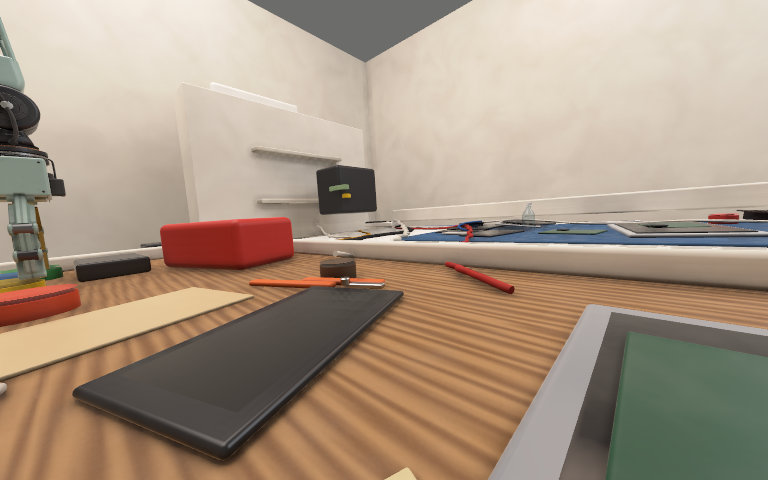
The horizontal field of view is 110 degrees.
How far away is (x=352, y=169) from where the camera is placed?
163.0cm

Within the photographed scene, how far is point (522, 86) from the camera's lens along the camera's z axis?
215.5 cm

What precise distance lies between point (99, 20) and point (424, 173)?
2.466 m

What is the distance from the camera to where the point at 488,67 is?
2.302 metres

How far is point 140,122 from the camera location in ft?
5.569

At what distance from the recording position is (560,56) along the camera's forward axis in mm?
1977

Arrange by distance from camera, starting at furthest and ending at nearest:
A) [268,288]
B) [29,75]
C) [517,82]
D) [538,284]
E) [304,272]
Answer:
[517,82], [29,75], [304,272], [268,288], [538,284]

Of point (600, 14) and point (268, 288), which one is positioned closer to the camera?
point (268, 288)

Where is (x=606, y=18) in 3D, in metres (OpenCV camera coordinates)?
(1.463, -1.457, 1.796)

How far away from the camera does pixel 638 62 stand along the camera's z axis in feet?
5.653

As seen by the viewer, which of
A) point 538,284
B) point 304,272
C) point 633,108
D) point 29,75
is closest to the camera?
point 538,284

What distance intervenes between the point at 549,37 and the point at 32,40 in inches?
121.96

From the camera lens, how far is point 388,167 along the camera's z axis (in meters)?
3.117

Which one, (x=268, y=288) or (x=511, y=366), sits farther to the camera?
(x=268, y=288)

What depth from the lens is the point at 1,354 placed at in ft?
0.885

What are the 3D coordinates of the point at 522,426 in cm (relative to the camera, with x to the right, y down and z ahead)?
(6.6, 8.9, 13.0)

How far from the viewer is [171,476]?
131 millimetres

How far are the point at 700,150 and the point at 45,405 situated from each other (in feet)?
8.530

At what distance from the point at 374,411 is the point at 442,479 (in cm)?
5.5

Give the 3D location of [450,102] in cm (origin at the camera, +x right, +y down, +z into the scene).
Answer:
(62.2, -128.5, 255.3)

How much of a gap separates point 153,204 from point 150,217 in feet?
0.280

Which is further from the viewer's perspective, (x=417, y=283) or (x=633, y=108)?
(x=633, y=108)

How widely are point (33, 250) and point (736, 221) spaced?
1891 mm
